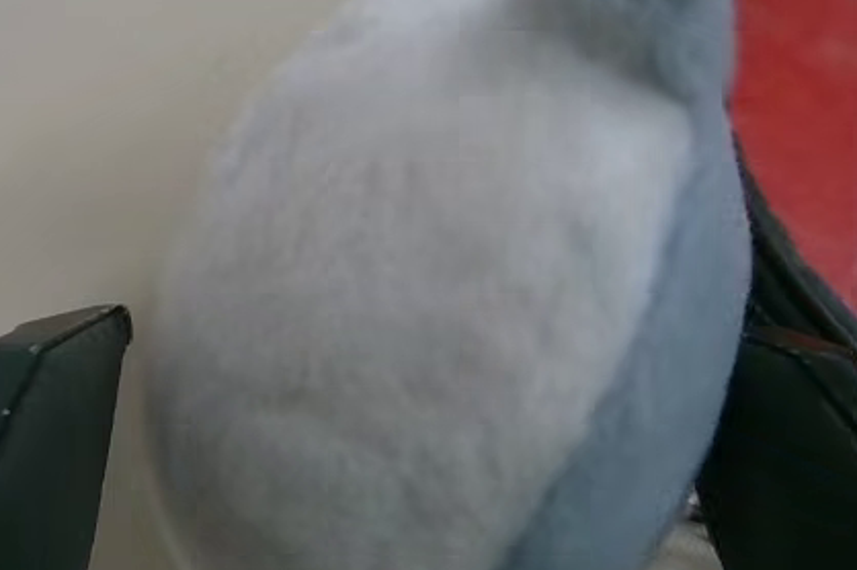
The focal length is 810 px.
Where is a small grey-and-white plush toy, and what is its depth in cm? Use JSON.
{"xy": [454, 292], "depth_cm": 6.9}
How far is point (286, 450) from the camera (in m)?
0.075
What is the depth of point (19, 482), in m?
0.067
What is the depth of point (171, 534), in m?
0.091
